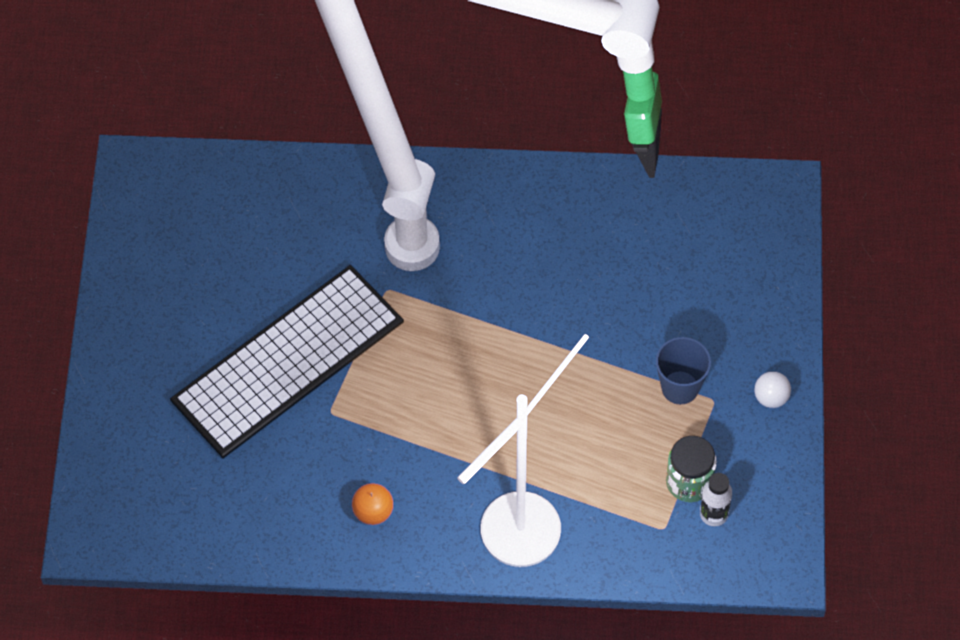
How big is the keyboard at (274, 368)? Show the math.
Physical size ~ 35.5 cm
Edges: (196, 428), (376, 292)
Size in pixels = sqrt((376 - 196)**2 + (428 - 292)**2) = 226 px
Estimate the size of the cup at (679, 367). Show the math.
Physical size ~ 9.7 cm
Edges: (665, 397), (694, 340)
Size in pixels = sqrt((694 - 665)**2 + (397 - 340)**2) = 64 px
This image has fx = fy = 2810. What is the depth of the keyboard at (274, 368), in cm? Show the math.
Distance from the camera = focal length * physical size / size in pixels = 2810 * 35.5 / 226 = 441.4 cm
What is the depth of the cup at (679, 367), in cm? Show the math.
Distance from the camera = focal length * physical size / size in pixels = 2810 * 9.7 / 64 = 425.9 cm
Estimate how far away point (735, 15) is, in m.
5.375
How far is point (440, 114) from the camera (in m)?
5.275
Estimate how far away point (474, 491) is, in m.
4.222
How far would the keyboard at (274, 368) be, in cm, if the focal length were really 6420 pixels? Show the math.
Distance from the camera = focal length * physical size / size in pixels = 6420 * 35.5 / 226 = 1008.5 cm
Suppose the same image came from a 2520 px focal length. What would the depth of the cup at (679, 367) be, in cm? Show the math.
Distance from the camera = focal length * physical size / size in pixels = 2520 * 9.7 / 64 = 381.9 cm
